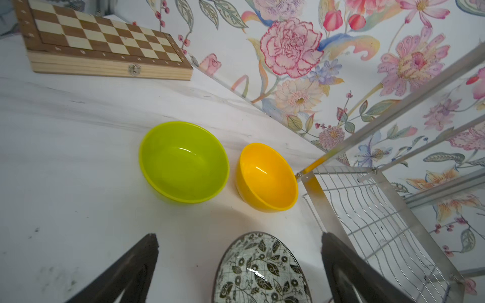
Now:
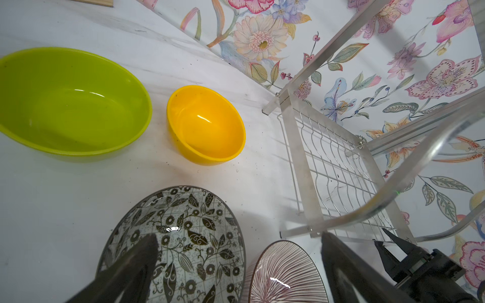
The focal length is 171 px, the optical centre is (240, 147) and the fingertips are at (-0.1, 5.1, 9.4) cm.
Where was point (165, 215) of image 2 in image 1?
[238, 256]
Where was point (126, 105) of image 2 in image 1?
[208, 160]
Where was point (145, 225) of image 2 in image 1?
[226, 265]
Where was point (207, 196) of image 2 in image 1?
[275, 243]
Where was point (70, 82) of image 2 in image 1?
[176, 143]
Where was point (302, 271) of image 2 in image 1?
out of view
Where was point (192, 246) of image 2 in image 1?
[258, 289]
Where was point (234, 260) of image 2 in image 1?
out of view
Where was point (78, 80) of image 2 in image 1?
[181, 142]
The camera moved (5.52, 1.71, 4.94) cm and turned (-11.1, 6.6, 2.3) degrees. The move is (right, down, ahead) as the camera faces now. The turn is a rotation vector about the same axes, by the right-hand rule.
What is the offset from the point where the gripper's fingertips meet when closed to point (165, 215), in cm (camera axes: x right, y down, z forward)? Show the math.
Same point in image 1: (238, 256)
Lens distortion: small
With the camera's turn undone = (238, 256) rotated by (11.1, -6.6, -2.3) degrees = (223, 215)
Disparity in x = 223 - 165 = 58 px
Pixels from centre = 223 - 240 = -17 px
Depth = (focal length · move right - pixels from centre · move ahead) / disparity = (171 · 5.52 - (-17) · 4.94) / 58 = (943.92 - (-83.98)) / 58 = 1027.9 / 58 = 17.7 cm
Right of the camera ≈ -7.8 cm
Down from the camera ≈ 6.6 cm
From the fingertips = (right, down, depth) - fingertips = (-7.8, 6.6, 17.7) - (-0.1, 5.1, 9.4) = (-7.7, 1.5, 8.3) cm
Is that point where the fingertips would close? no
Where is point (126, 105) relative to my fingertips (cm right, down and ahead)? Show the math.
Same point in image 1: (208, 160)
Lens distortion: small
With the camera's turn undone = (208, 160) rotated by (11.1, -6.6, -2.3) degrees = (187, 128)
Disparity in x = 187 - 126 = 61 px
Pixels from centre = 187 - 240 = -53 px
Depth = (focal length · move right - pixels from centre · move ahead) / disparity = (171 · 5.52 - (-53) · 4.94) / 61 = (943.92 - (-261.82)) / 61 = 1205.74 / 61 = 19.8 cm
Right of the camera ≈ -13.1 cm
Down from the camera ≈ -4.6 cm
From the fingertips = (right, down, depth) - fingertips = (-13.1, -4.6, 19.8) - (-0.1, 5.1, 9.4) = (-13.0, -9.7, 10.4) cm
Is that point where the fingertips would close? no
